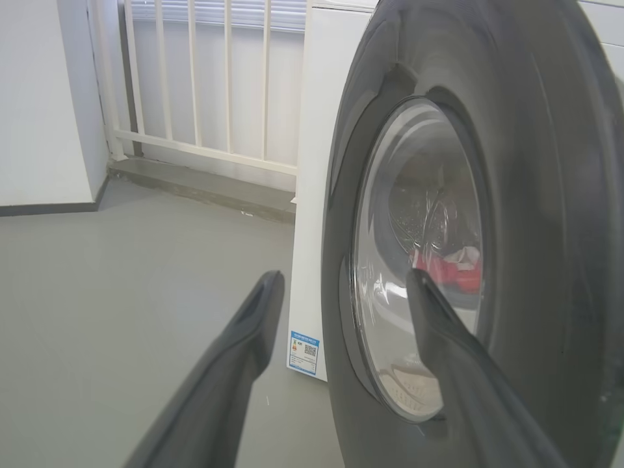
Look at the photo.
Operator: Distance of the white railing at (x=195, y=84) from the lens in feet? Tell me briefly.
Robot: Approximately 4.3 feet.
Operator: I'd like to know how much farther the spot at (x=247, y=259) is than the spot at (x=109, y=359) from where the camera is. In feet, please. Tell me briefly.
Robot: by 1.4 feet
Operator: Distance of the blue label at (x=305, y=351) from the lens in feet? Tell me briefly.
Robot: About 2.2 feet from the camera.
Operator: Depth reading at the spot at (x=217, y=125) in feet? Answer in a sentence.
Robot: It's roughly 4.6 feet from the lens.
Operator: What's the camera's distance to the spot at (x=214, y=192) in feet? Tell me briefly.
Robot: Looks like 5.0 feet.
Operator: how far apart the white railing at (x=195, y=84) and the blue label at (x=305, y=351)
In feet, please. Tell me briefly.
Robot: Around 3.8 feet.
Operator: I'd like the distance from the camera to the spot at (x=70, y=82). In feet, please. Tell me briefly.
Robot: Approximately 3.9 feet.
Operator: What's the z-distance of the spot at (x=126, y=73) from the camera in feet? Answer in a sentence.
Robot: The camera is 4.6 feet from the spot at (x=126, y=73).
